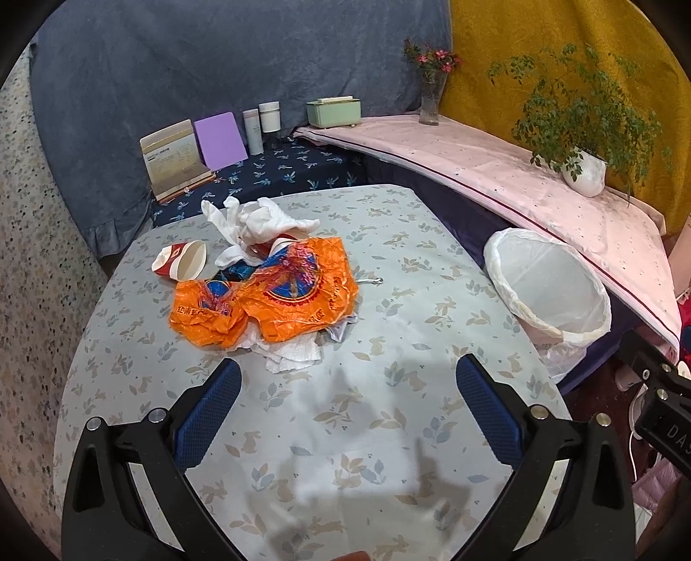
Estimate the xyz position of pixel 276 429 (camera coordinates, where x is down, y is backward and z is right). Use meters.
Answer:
(0.139, -0.213, -0.065)

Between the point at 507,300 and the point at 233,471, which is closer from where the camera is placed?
the point at 233,471

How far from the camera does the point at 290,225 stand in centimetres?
29.6

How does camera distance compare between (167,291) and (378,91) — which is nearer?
(167,291)

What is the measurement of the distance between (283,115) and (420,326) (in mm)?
1027

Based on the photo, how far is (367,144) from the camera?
2.365ft

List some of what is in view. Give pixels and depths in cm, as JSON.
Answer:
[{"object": "purple board", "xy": [220, 140], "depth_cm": 81.7}, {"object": "white-lined trash bin", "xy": [546, 285], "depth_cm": 43.5}, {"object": "leaf-patterned table", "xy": [346, 432], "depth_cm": 21.2}, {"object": "green box", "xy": [334, 112], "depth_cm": 85.9}, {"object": "card stand", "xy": [175, 160], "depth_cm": 73.6}, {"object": "flower vase", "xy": [430, 93], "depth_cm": 95.0}]

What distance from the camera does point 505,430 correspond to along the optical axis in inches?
2.49

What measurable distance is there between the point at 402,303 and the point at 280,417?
192 millimetres

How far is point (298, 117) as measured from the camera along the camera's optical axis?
0.960m

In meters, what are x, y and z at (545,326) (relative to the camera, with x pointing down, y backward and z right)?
(0.057, -0.259, 0.248)

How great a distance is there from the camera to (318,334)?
294 millimetres

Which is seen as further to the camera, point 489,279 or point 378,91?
point 378,91

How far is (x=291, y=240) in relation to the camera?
269 mm

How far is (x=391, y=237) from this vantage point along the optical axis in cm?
42.0

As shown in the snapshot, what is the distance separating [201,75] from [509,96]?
1.214m

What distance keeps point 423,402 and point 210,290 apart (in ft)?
0.939

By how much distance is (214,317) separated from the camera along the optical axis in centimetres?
28.5
